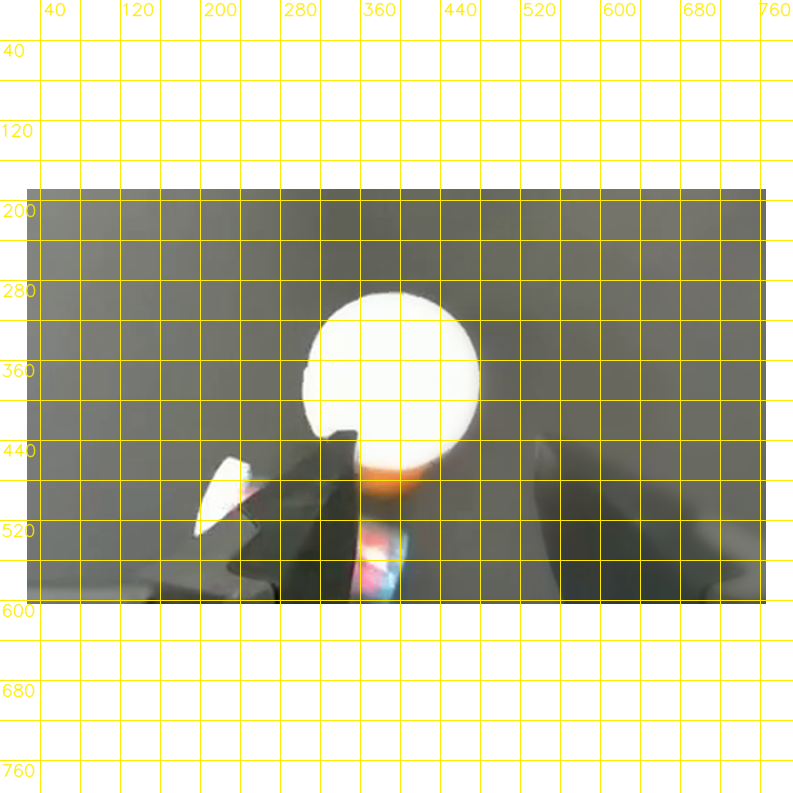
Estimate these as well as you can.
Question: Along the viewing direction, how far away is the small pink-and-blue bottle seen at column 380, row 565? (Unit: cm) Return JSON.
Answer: {"answer_cm": 19.0}

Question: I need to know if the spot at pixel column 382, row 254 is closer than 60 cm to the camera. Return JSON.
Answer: {"answer": true}

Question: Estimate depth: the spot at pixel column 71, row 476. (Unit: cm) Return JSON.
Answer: {"answer_cm": 20.9}

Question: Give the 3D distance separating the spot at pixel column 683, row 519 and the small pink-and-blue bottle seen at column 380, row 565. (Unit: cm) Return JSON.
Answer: {"answer_cm": 12.9}

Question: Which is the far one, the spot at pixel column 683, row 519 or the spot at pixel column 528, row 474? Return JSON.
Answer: {"answer": "spot at pixel column 528, row 474"}

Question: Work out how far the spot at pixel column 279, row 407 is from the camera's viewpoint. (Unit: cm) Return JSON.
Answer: {"answer_cm": 22.3}

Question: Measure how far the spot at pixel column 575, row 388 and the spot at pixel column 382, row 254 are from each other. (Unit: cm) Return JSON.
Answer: {"answer_cm": 9.3}

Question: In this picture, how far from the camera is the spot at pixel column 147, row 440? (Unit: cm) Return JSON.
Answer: {"answer_cm": 21.5}

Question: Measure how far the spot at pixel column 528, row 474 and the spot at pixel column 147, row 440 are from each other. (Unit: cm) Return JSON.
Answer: {"answer_cm": 13.5}

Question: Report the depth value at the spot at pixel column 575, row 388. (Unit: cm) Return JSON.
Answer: {"answer_cm": 23.6}

